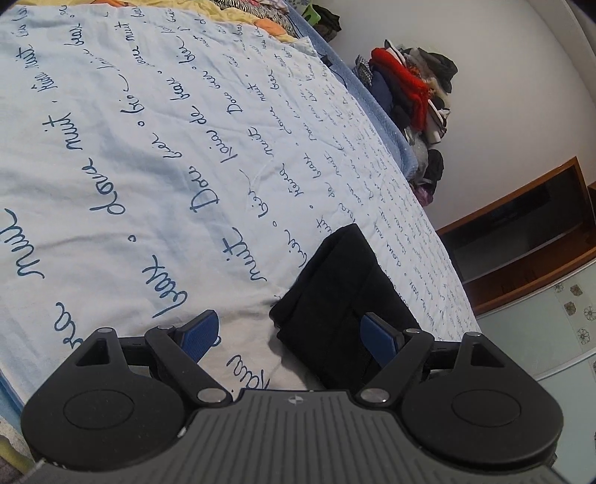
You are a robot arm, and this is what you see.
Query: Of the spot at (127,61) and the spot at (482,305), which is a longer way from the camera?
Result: spot at (482,305)
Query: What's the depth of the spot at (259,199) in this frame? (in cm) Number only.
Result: 25.2
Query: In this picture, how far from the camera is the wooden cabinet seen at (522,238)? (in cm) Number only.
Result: 273.9
